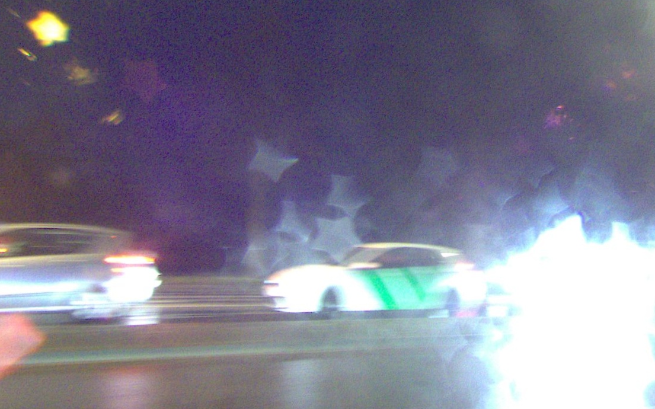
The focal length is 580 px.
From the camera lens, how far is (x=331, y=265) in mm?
10805

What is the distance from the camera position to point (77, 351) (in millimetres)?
6971

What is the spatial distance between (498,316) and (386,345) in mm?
2968

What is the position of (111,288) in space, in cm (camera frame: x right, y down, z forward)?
(-351, 134, 995)

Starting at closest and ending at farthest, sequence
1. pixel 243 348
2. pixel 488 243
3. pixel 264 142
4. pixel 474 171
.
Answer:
pixel 243 348
pixel 264 142
pixel 474 171
pixel 488 243

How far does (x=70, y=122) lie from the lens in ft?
118

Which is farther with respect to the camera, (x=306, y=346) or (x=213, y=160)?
(x=213, y=160)

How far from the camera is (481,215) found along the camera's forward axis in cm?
2791

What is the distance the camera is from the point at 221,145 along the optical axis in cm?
2314

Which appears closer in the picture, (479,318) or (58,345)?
(58,345)

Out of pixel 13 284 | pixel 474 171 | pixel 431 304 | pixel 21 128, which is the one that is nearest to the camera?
pixel 13 284

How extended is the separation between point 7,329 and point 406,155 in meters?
31.8

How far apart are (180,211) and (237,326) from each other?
30.2 ft

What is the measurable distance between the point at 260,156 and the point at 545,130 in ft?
72.9

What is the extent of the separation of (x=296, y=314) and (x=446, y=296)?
3.02 metres

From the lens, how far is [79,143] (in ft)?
116

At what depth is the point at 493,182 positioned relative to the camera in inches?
1138

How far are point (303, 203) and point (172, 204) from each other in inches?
892

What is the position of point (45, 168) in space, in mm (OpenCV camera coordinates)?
(-15959, -1929, 35548)

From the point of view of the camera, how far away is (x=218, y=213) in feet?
117

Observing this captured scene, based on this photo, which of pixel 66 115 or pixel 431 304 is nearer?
pixel 431 304

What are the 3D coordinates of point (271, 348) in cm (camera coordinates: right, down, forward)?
(-72, 179, 759)

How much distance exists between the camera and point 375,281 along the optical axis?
10924 mm
